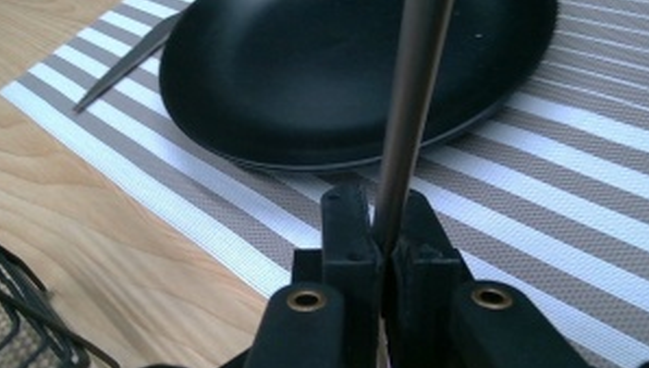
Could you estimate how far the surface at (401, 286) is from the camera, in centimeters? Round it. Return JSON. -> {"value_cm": 8}
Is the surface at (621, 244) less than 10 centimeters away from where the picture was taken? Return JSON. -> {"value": false}
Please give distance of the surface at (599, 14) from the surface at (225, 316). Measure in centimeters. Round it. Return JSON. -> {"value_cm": 24}
